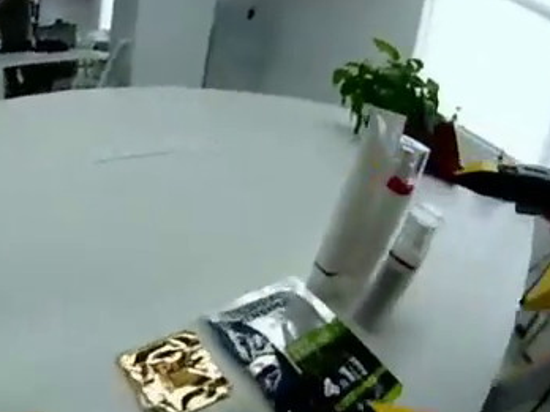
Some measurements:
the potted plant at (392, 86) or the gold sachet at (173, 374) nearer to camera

the gold sachet

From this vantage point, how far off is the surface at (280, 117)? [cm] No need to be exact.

105 centimeters

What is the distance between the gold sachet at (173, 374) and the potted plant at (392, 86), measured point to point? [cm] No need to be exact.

98 centimeters

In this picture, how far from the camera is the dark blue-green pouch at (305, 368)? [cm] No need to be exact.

24 centimeters

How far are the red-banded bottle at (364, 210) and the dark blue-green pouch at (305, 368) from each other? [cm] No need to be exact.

14 centimeters

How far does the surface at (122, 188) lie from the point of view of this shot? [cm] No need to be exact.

41 centimeters

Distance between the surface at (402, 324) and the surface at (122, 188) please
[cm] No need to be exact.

38 centimeters

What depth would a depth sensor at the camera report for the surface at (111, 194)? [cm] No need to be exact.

39 centimeters

